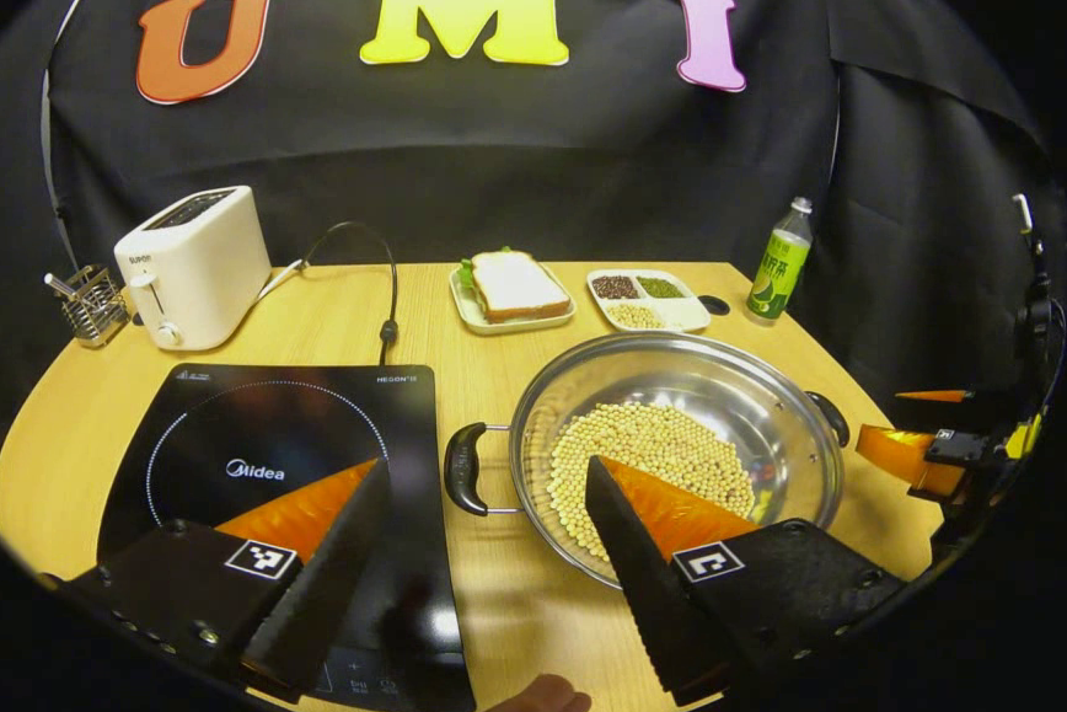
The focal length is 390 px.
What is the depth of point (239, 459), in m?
0.211
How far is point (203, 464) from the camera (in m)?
0.198
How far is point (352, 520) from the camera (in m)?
0.098
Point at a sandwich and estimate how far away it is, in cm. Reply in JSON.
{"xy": [514, 284], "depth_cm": 49.3}
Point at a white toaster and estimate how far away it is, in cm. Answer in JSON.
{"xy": [194, 263], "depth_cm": 32.4}
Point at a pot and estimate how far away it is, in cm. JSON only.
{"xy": [786, 431], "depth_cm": 26.5}
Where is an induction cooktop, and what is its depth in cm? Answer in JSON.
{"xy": [258, 431], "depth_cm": 23.9}
